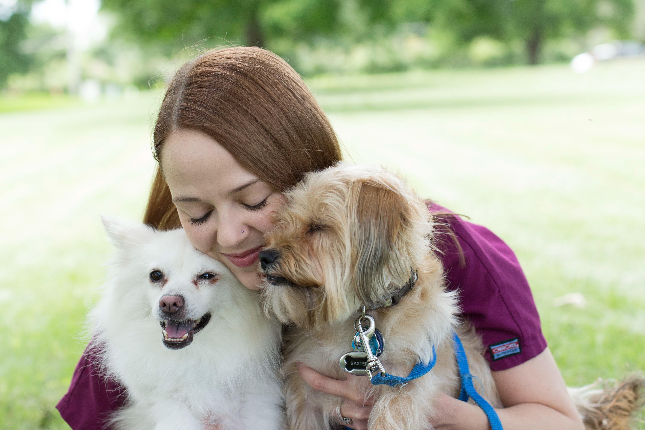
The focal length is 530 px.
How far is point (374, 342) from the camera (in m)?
2.186
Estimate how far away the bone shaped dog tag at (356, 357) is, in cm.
219.9
